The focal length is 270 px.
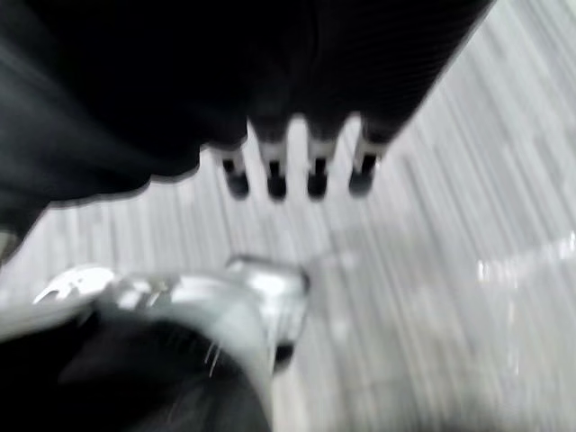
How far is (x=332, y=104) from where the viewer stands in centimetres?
6.5

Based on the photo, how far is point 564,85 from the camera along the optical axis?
539 millimetres

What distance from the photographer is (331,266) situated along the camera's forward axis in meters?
0.55

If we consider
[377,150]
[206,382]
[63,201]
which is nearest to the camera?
[63,201]

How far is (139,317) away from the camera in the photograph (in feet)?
0.61

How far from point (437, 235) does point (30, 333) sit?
1.942 ft

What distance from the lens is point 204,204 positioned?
0.61 m

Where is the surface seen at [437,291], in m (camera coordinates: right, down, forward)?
(0.299, 0.123, 0.520)

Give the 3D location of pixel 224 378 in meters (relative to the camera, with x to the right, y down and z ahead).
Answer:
(-0.038, 0.099, 0.177)

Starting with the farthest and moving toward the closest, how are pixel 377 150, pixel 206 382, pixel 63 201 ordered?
pixel 206 382, pixel 377 150, pixel 63 201

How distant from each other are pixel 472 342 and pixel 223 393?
0.52m

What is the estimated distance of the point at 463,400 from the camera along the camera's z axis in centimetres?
48.6

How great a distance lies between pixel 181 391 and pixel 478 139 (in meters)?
0.66

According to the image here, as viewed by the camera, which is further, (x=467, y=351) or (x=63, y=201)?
(x=467, y=351)

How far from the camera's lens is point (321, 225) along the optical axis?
22.27 inches

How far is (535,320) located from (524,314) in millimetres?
23

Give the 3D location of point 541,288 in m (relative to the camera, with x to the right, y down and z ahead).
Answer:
(0.481, 0.114, 0.497)

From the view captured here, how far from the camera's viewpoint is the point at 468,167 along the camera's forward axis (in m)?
0.55

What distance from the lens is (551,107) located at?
0.54 meters

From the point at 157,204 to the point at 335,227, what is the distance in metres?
0.41

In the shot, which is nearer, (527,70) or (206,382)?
(206,382)

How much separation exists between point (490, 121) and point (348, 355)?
0.55 metres

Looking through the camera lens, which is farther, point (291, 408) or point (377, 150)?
point (291, 408)
